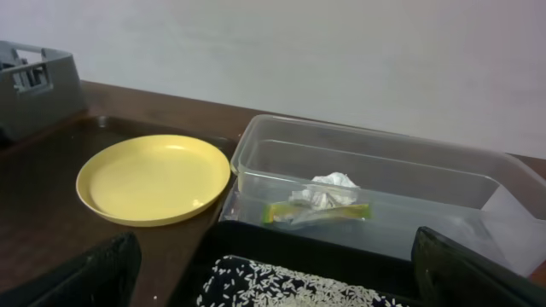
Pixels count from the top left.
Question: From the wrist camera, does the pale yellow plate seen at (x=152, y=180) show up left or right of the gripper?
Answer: Left!

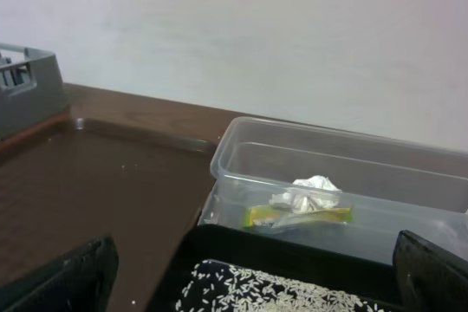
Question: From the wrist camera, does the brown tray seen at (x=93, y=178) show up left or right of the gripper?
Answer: Left!

